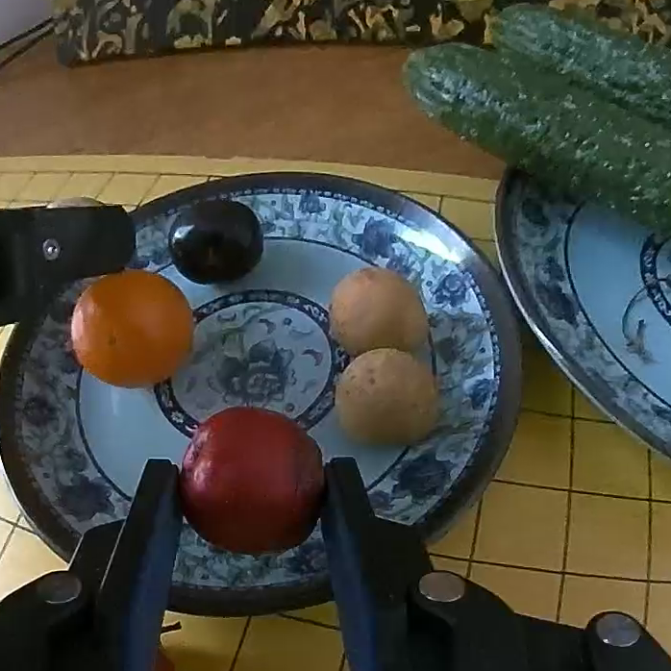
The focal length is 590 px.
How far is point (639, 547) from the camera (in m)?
0.117
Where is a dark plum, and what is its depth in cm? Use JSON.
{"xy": [217, 241], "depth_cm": 17.6}
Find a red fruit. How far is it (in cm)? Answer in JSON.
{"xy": [251, 479], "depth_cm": 10.3}
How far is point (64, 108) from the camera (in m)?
0.327
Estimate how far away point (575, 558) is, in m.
0.120
